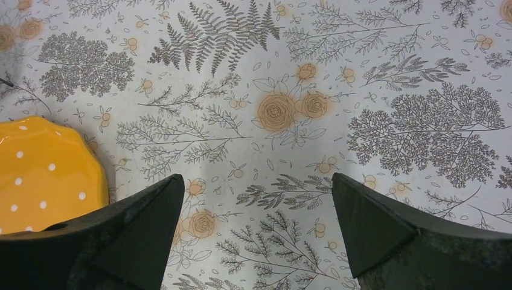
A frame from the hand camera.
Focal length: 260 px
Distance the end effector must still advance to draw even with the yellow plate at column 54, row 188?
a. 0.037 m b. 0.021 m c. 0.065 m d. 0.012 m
c.
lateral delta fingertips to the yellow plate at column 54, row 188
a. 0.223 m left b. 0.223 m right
a.
